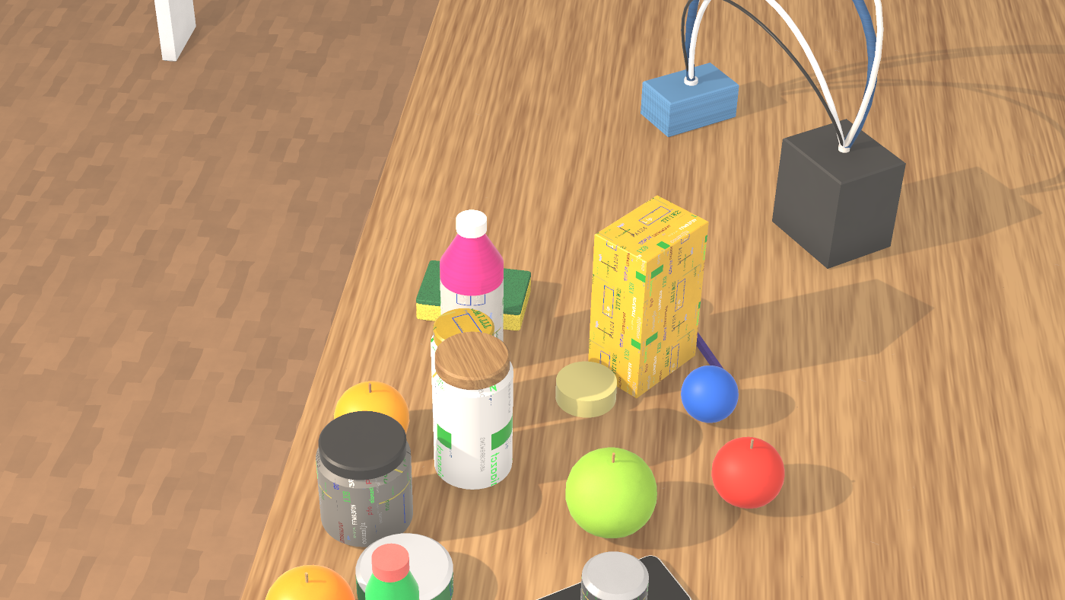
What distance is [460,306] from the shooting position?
5.343ft

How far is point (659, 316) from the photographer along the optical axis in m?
1.620

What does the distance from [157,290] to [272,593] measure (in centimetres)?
179.0

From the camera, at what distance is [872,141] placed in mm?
1834

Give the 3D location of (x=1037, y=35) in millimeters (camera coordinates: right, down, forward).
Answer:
(702, -367, 2277)

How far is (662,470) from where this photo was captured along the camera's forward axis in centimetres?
157.7

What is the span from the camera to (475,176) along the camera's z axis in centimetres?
197.5

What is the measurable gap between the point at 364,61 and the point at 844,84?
1.804m

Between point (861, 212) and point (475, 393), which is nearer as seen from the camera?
point (475, 393)

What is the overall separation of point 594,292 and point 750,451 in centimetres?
23.5

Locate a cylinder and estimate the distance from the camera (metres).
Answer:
(586,389), 1.636 metres

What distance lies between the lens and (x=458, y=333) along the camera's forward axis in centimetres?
151.4

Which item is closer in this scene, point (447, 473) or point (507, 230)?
point (447, 473)

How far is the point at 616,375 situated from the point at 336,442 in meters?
0.337

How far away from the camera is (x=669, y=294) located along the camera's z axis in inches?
63.53

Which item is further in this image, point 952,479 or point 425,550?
point 952,479

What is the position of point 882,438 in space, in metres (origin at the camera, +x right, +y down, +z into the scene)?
(0.345, 0.136, 1.619)

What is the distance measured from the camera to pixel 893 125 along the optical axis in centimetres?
208.3
